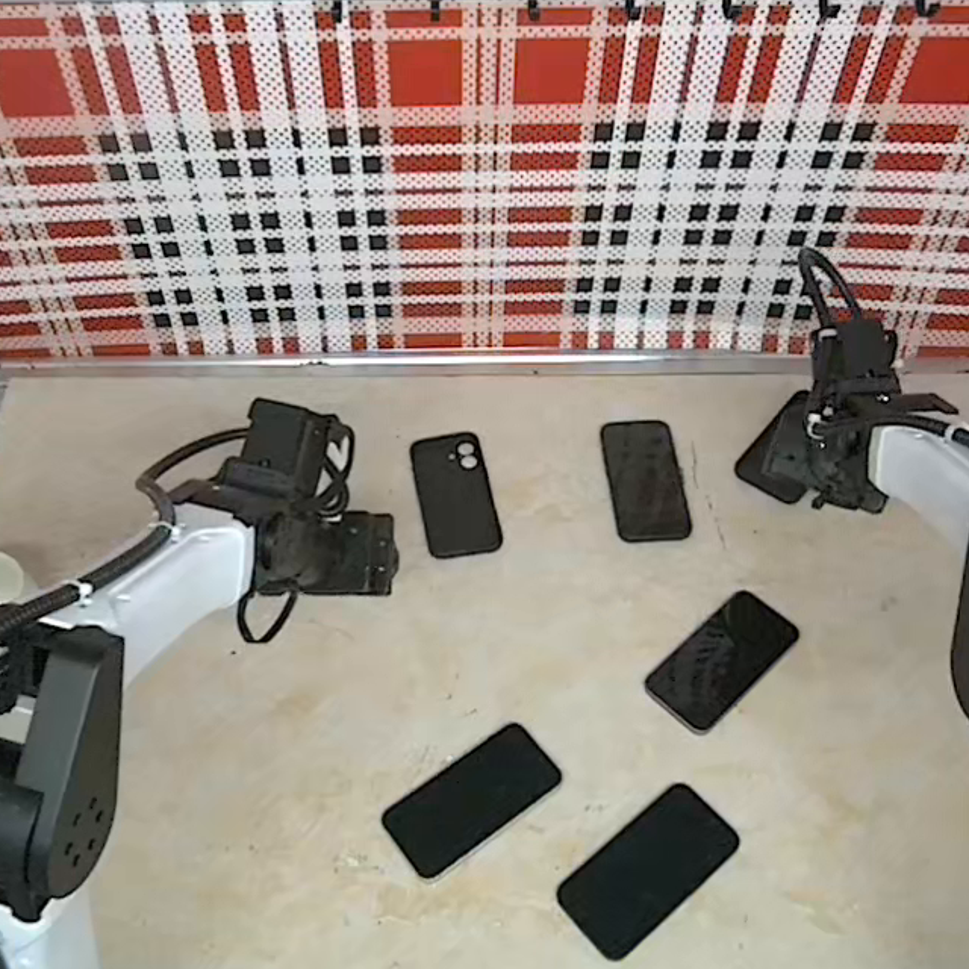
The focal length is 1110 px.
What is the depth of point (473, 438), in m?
1.158
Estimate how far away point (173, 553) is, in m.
0.636
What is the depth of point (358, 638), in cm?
101.8
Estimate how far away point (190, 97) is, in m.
1.026
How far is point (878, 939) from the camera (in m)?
0.846
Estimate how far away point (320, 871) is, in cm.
88.4
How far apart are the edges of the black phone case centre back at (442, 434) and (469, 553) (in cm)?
14.4
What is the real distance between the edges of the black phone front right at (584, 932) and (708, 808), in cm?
14.2
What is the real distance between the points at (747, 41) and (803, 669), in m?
0.566
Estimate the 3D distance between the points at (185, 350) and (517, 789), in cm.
64.9
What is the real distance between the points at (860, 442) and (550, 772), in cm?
36.5
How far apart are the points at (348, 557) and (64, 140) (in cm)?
50.7
